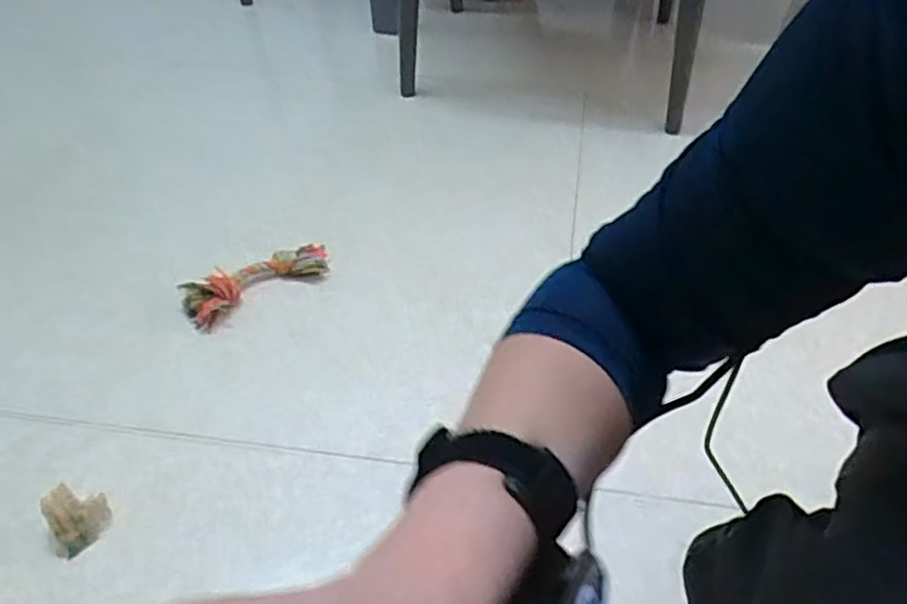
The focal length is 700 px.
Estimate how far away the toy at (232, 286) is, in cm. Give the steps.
Opposite edges: (182, 311), (328, 255)
True span ≈ 19.5 cm
Span in pixels = √((328 − 182)² + (311 − 255)²) = 156 px
Distance from the camera = focal length × true span ÷ span in pixels = 700 × 19.5 ÷ 156 = 87.5 cm
